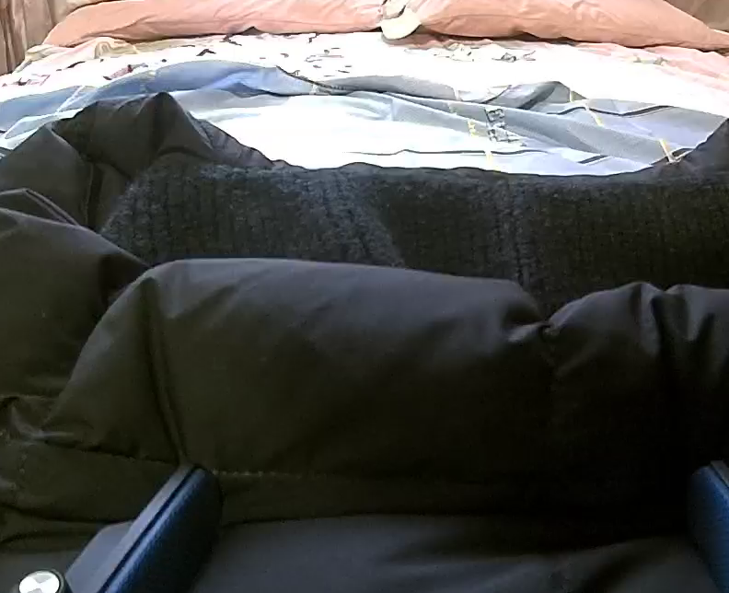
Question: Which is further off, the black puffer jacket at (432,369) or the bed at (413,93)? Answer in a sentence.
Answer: The bed lies farther out.

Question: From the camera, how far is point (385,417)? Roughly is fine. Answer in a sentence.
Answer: The depth is 4 inches.

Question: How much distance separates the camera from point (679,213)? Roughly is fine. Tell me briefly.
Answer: 7 inches from the camera.

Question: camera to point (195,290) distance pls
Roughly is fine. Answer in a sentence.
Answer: Its depth is about 4 inches.

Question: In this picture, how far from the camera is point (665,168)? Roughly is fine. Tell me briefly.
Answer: 8 inches from the camera.

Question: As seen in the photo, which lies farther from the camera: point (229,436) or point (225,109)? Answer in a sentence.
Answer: It would be point (225,109).

